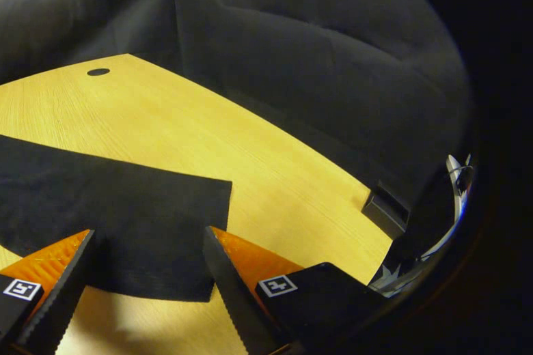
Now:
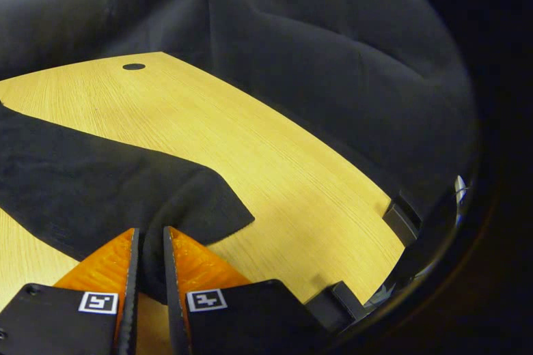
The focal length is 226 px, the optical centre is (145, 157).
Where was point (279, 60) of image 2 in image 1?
[247, 53]
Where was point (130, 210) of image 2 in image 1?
[89, 218]
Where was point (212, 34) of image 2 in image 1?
[178, 32]
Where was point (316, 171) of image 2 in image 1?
[283, 167]
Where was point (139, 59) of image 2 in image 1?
[104, 63]
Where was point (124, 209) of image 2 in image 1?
[84, 217]
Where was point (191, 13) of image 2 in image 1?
[156, 12]
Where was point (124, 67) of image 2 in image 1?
[89, 73]
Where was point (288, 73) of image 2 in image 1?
[257, 66]
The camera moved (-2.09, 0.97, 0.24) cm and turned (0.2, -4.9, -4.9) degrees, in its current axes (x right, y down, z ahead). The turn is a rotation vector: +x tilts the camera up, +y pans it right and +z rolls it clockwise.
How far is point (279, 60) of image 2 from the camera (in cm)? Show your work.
Match in image 1: (247, 53)
Lens distortion: too large to triangulate
Depth ≈ 60.7 cm
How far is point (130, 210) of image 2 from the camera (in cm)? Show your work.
Match in image 1: (89, 218)
Lens distortion: too large to triangulate
Depth ≈ 16.5 cm
